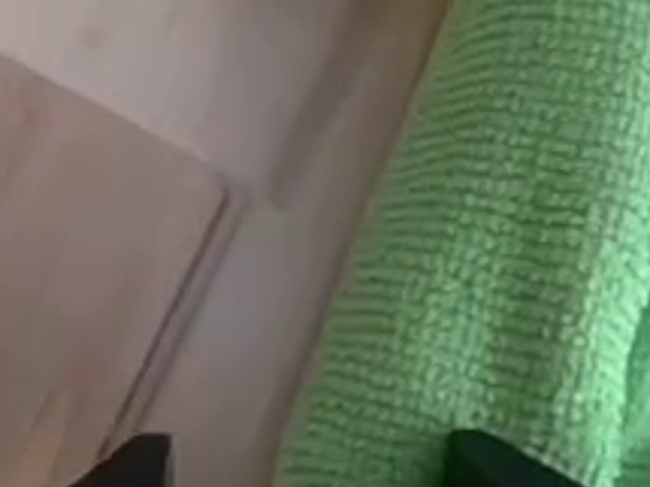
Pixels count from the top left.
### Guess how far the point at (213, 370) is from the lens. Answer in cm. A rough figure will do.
12

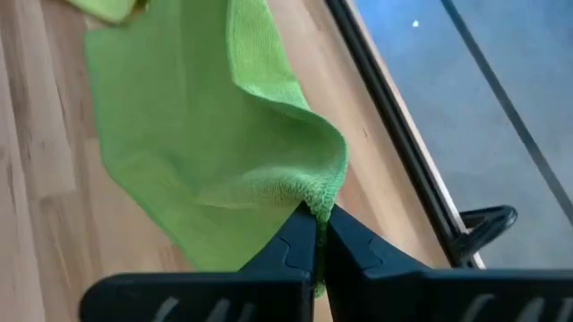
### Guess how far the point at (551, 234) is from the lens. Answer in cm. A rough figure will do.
135

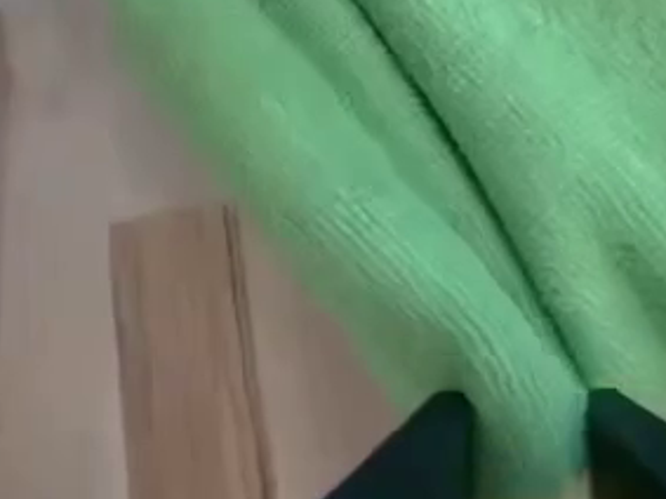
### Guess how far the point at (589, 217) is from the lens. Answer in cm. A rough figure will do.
11

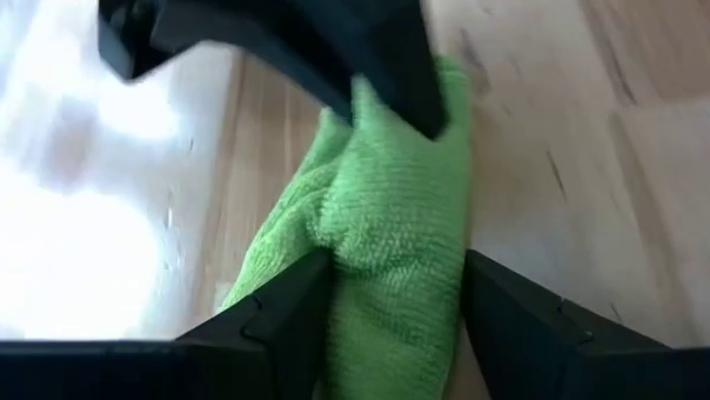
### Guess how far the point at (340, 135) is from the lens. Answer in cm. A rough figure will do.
11

